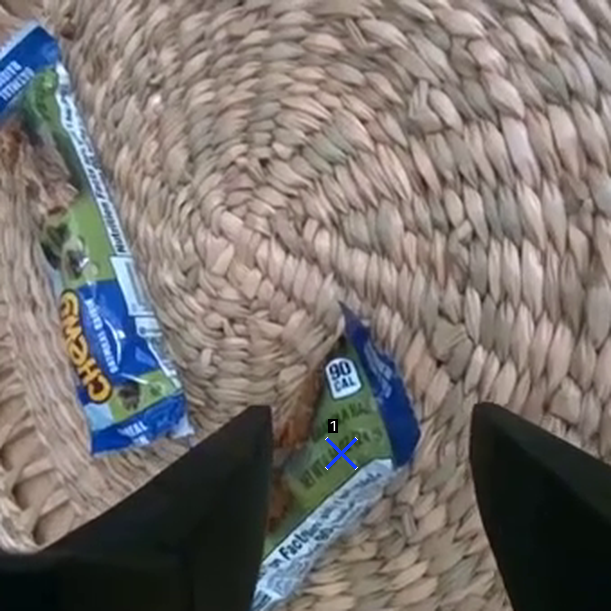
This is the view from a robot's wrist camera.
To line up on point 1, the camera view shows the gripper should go down.
